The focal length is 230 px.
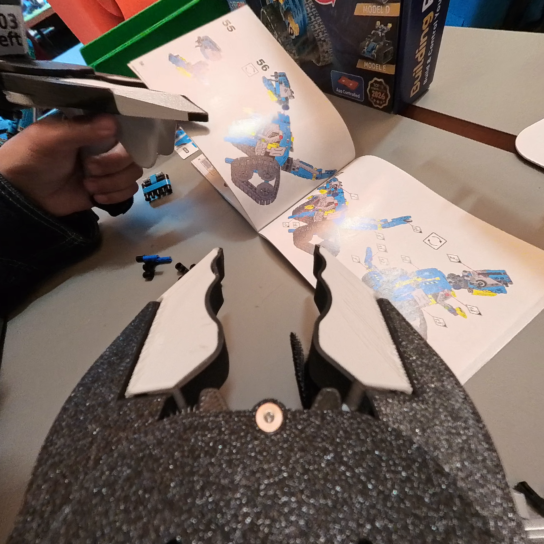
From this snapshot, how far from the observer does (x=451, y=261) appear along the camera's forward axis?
0.528 ft

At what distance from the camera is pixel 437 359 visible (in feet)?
0.225

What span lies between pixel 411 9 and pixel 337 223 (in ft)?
0.587

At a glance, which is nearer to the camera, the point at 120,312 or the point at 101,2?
the point at 120,312

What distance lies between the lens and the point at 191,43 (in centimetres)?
19.9

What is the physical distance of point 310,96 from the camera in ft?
0.698

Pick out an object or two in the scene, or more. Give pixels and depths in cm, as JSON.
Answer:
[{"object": "open instruction booklet", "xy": [412, 235], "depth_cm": 17.5}, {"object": "grey table", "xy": [88, 309], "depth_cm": 24.1}]

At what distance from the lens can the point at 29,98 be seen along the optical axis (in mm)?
163

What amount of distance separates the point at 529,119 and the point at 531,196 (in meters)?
0.092

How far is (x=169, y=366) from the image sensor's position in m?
0.067

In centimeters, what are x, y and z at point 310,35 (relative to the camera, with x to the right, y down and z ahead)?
(4.6, -27.9, 26.9)

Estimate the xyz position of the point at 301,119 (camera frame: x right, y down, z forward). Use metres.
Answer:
(0.027, -0.139, 0.209)

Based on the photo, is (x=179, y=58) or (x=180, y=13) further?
(x=180, y=13)

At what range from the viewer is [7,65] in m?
0.159

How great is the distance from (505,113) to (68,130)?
383 mm

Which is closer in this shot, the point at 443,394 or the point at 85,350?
the point at 443,394

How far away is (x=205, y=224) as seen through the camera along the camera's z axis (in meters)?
0.255

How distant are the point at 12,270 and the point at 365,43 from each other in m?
0.428
